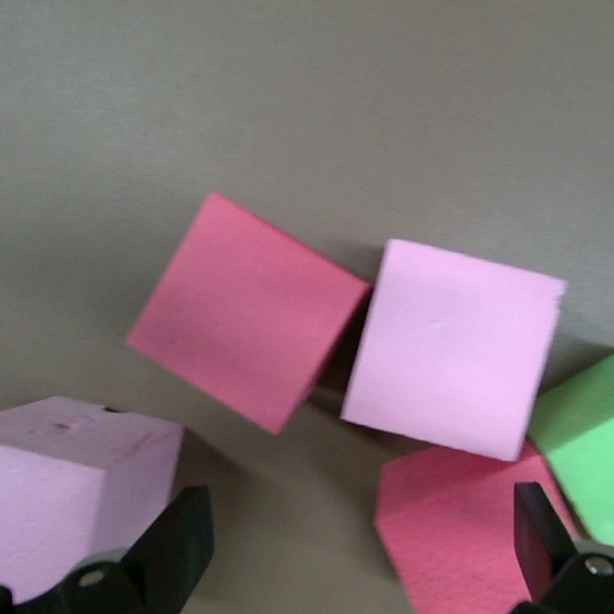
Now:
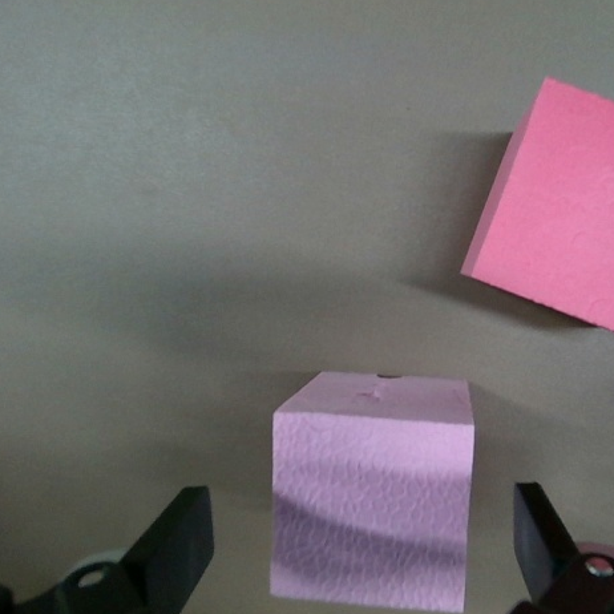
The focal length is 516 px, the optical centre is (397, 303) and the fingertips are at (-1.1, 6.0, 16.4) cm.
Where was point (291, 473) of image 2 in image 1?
out of view
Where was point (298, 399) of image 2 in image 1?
out of view
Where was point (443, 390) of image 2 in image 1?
[141, 431]
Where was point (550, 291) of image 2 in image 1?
[187, 368]
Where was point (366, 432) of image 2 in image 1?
[12, 461]
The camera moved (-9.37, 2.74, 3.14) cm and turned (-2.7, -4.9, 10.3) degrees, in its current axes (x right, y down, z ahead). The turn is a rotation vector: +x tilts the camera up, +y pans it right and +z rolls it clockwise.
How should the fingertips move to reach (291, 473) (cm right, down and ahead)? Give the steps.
In image 1: out of view, so can't triangulate
Depth ≈ 15.4 cm
Right of the camera = (x − centre x) × depth ÷ focal length = (291 − 397) × 15.4 ÷ 516 = -3.2 cm
Down from the camera = (y − centre y) × depth ÷ focal length = (473 − 303) × 15.4 ÷ 516 = 5.1 cm
Offset = (right, down, depth) − fingertips = (-3.2, 5.1, 15.4) − (-1.1, 6.0, 16.4) = (-2.1, -0.9, -1.0) cm
Between the fingers? maybe
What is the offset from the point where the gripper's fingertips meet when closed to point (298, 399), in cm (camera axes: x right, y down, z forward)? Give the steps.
In image 1: out of view, so can't triangulate
Depth ≈ 16.9 cm
Right of the camera = (x − centre x) × depth ÷ focal length = (298 − 397) × 16.9 ÷ 516 = -3.2 cm
Down from the camera = (y − centre y) × depth ÷ focal length = (399 − 303) × 16.9 ÷ 516 = 3.1 cm
Offset = (right, down, depth) − fingertips = (-3.2, 3.1, 16.9) − (-1.1, 6.0, 16.4) = (-2.1, -2.9, 0.5) cm
Between the fingers? no
